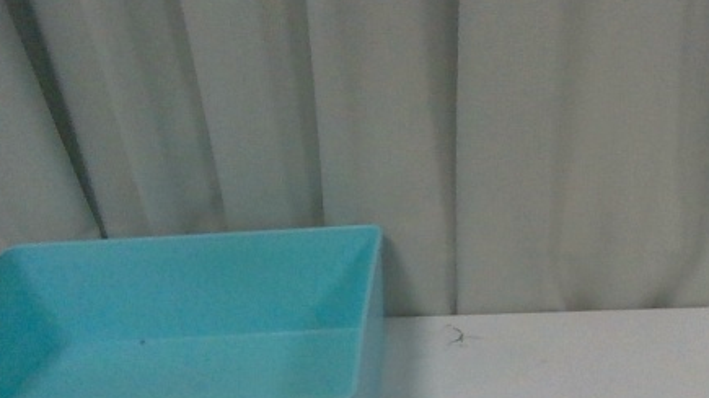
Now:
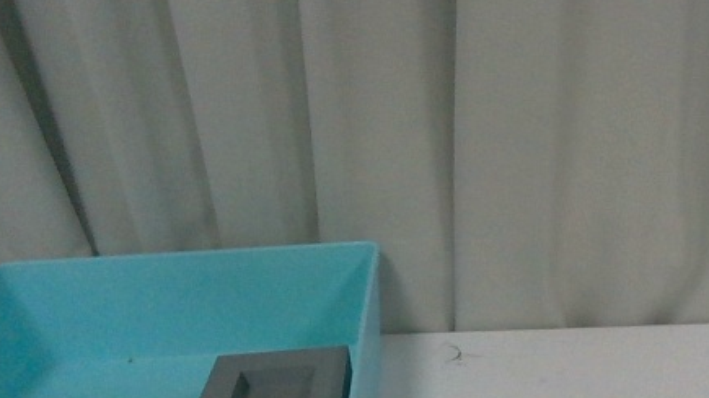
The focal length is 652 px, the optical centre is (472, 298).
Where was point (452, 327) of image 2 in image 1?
[453, 310]
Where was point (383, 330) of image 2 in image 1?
[387, 312]
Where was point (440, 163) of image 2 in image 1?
[443, 148]
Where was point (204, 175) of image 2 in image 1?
[211, 159]
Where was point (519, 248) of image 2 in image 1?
[519, 232]
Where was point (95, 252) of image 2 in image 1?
[104, 234]
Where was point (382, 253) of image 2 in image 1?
[385, 237]
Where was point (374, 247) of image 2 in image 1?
[377, 230]
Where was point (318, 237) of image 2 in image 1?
[323, 220]
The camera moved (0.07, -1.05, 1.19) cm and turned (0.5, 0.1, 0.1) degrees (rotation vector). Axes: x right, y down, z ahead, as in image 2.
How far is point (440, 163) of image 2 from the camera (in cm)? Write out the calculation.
In image 1: (443, 148)
Lens distortion: small
Corrected for the turn = (443, 148) rotated by (-0.5, -0.1, -0.1) degrees = (442, 154)
Parallax in y = 154 − 163 = -9 px, too small to triangulate
Estimated depth ≈ 52.0 cm
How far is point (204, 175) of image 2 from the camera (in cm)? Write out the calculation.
In image 1: (211, 159)
Lens distortion: small
Corrected for the turn = (211, 159) rotated by (-0.5, -0.1, -0.1) degrees = (210, 165)
Parallax in y = 165 − 175 = -10 px
Pixels from centre = 165 − 298 = -133 px
Depth = (focal length × move down − pixels from centre × move ahead) / parallax = (652 × (-1.05) − (-133) × 1.19) / (-10) = (-684.6 − (-158.27)) / (-10) = -526.33 / (-10) = 52.6 cm
